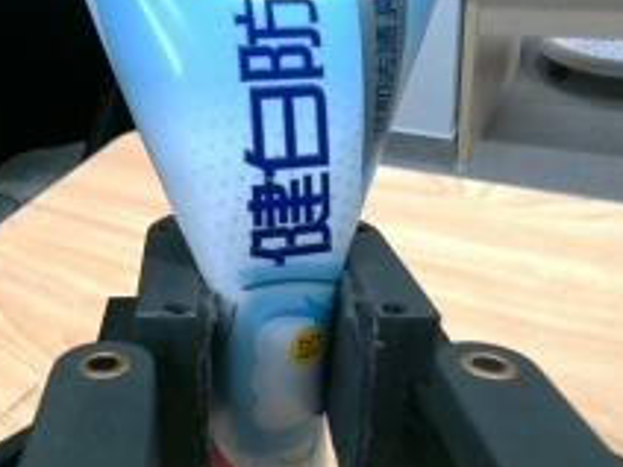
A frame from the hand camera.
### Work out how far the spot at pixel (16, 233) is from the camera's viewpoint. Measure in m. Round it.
Somewhere near 0.45 metres.

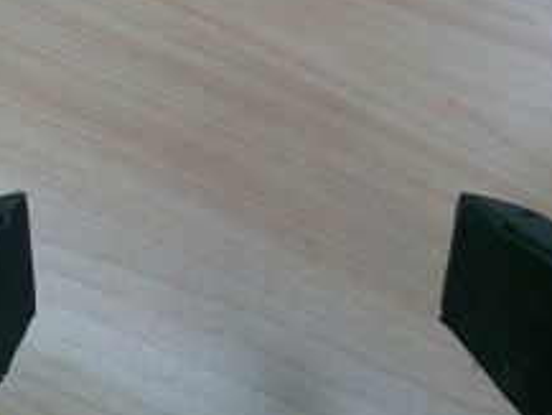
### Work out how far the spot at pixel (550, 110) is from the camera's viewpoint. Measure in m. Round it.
Somewhere near 0.21 metres.

